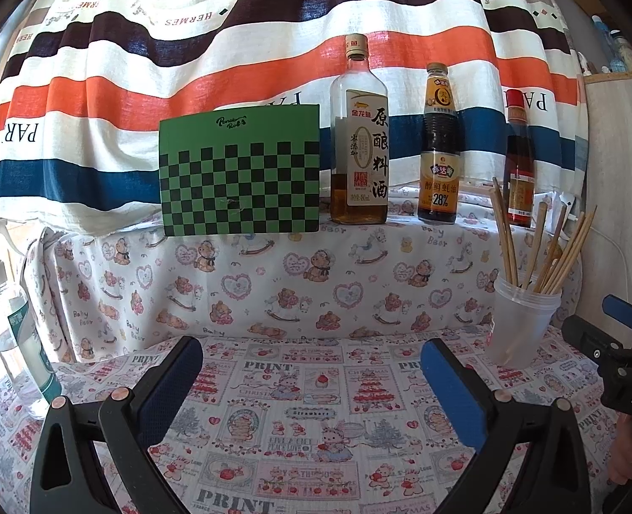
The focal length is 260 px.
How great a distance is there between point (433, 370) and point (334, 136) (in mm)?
274

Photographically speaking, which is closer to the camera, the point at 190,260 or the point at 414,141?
the point at 190,260

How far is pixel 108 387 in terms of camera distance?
202 millimetres

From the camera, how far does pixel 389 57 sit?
0.921 feet

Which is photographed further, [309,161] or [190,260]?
[190,260]

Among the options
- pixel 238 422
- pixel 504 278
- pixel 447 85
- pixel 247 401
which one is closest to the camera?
pixel 238 422

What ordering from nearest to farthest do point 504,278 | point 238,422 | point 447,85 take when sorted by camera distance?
point 238,422, point 504,278, point 447,85

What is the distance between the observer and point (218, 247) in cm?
28.0

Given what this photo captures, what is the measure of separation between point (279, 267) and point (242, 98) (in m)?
0.259

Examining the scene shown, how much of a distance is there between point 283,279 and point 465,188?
1.320 ft

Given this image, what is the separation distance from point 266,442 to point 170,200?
0.830ft

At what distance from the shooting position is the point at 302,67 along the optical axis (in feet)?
1.010

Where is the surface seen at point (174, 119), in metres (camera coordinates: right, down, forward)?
(-0.147, -0.146, 0.215)

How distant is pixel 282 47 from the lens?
28.8cm

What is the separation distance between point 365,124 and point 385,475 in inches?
13.36

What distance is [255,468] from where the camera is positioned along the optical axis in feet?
0.460

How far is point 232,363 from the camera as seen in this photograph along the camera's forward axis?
0.882 ft

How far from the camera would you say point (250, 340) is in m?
0.311

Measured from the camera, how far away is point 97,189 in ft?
0.866

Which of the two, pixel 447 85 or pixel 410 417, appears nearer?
pixel 410 417

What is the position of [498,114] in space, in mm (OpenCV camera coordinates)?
(258, -202, 256)

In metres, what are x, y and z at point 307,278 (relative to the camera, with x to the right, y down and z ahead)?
(-0.009, 0.025, 0.296)

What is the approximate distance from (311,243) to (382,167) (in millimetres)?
125
